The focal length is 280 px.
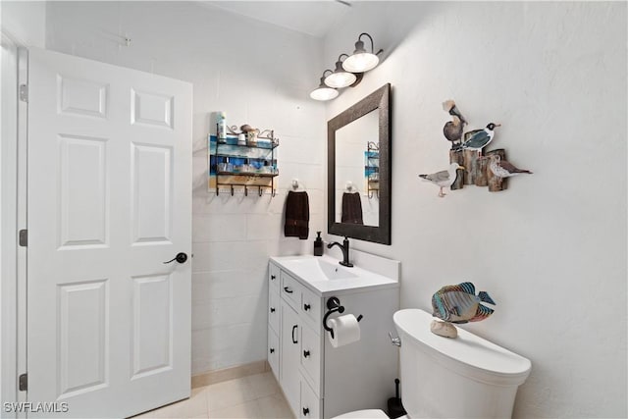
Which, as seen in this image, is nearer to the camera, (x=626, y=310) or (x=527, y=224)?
(x=626, y=310)

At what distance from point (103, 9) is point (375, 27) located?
1.67m

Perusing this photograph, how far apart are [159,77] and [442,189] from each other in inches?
68.1

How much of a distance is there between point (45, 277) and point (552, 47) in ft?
7.90

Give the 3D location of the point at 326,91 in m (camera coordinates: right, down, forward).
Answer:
(0.09, -0.85, 2.02)

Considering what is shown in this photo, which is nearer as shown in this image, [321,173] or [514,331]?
[514,331]

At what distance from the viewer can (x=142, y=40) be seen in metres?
1.80

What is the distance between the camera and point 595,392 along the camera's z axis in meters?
0.79

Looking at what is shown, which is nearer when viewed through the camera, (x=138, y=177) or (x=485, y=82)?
(x=485, y=82)

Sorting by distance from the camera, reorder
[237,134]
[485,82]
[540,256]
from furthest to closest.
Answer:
[237,134], [485,82], [540,256]

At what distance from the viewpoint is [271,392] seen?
1.89 m

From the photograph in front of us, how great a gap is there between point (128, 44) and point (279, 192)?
1353 mm

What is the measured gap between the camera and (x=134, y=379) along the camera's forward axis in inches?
65.2

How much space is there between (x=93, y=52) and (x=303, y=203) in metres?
1.62

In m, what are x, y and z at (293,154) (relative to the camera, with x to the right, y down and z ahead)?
(-0.16, -0.44, 2.20)

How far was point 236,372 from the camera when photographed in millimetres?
2039

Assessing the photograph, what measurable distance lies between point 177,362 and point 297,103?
6.63ft

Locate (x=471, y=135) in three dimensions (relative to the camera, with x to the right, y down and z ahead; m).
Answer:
(0.62, -0.29, 1.10)

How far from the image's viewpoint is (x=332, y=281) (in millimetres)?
1489

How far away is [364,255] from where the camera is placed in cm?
176

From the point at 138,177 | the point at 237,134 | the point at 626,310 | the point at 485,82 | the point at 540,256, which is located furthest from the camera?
the point at 237,134

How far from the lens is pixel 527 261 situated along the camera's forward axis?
0.94 meters

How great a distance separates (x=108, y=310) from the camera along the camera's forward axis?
5.23ft
